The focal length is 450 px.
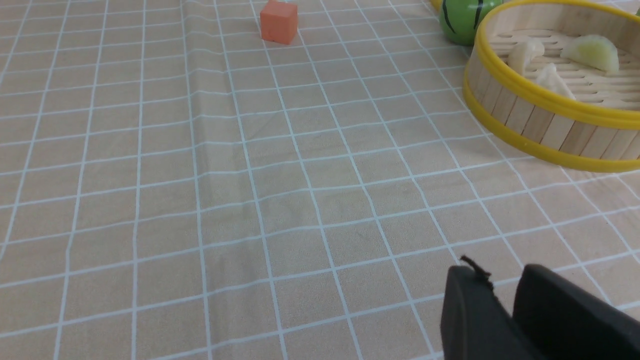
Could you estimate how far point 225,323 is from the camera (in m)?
0.312

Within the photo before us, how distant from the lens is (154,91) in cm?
48.8

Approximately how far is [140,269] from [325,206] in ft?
0.501

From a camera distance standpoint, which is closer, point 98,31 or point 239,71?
point 239,71

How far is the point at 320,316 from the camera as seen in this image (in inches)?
12.53

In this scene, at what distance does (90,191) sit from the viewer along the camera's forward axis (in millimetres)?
389

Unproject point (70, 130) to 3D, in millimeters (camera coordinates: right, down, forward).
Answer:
(-245, -54, 441)

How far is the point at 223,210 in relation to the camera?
0.379 metres

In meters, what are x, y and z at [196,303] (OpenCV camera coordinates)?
(-0.089, 0.084, 0.322)

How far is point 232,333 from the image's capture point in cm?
30.7

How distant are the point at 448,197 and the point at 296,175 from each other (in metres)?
0.136

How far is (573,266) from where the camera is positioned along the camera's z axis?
35.5 centimetres

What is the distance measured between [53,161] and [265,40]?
28.0cm

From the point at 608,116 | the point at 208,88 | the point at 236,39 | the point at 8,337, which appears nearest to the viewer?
the point at 8,337

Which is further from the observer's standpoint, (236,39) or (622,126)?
(236,39)

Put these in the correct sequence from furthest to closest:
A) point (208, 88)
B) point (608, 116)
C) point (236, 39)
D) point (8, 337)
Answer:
1. point (236, 39)
2. point (208, 88)
3. point (608, 116)
4. point (8, 337)

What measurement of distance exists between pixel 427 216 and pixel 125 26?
45.1 cm

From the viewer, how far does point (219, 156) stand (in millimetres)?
421

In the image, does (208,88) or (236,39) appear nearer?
(208,88)

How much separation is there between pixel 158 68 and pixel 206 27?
100 millimetres

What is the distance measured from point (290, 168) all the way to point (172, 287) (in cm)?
14.8

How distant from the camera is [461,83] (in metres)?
0.519

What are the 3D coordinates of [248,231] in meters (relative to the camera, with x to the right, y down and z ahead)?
(-0.060, 0.037, 0.365)
